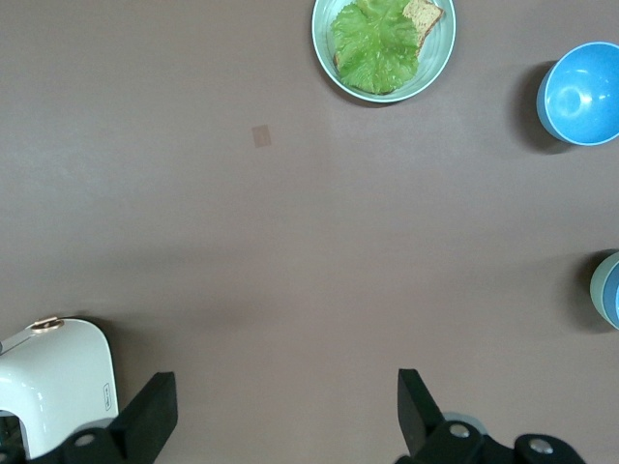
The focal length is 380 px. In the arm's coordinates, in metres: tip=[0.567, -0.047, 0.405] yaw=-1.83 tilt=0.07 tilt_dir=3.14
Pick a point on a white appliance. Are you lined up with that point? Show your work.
White appliance: pixel (56, 371)
Spot straight below the gripper: (300, 234)
Error right in the picture ~ -0.310 m
Error up in the picture ~ -0.149 m
Picture right, in the arm's axes = (cos(yaw), sin(yaw)) = (cos(-1.83), sin(-1.83)) = (-0.256, -0.967)
Picture up, in the arm's axes = (-sin(yaw), cos(yaw)) = (0.967, -0.256)
Move = error right * picture right + error up * picture up = -0.310 * (-0.256, -0.967) + (-0.149) * (0.967, -0.256) = (-0.065, 0.338) m
Target = tip + move = (0.567, -0.047) + (-0.065, 0.338) = (0.502, 0.291) m
Length of the move = sqrt((-0.065)**2 + 0.338**2) = 0.344 m
Lined up (within 0.02 m)? 0.344 >= 0.02, so no
